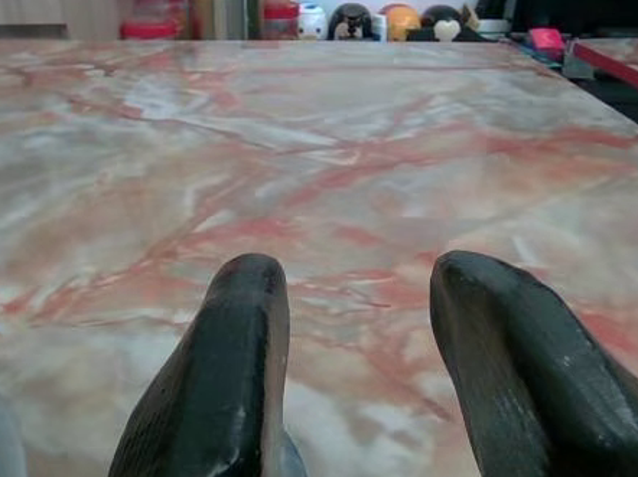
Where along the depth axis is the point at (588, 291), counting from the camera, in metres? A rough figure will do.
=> 0.28 m
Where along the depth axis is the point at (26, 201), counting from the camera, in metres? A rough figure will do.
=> 0.35 m
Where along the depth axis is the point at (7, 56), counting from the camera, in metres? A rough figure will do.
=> 0.68 m
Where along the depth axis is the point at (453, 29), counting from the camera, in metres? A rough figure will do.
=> 1.35 m
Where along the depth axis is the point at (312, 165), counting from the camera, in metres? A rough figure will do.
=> 0.41 m
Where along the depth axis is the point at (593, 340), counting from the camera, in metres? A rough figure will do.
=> 0.07 m
